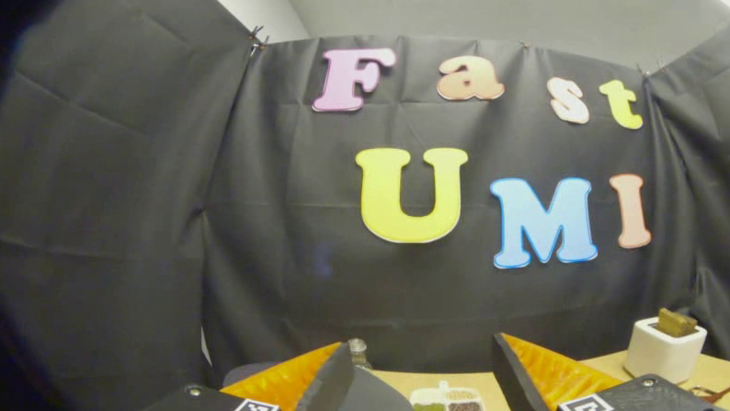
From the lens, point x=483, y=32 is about 201.2 centimetres away.
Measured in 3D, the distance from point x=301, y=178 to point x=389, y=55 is 67.6 centimetres.
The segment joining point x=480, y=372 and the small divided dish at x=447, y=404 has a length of 27.5 centimetres.
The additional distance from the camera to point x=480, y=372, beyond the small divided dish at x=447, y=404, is 20.6 centimetres.
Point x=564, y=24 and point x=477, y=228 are 229.1 centimetres apart.
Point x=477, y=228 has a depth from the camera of 83.5 centimetres.
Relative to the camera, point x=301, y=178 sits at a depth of 95.9 centimetres.
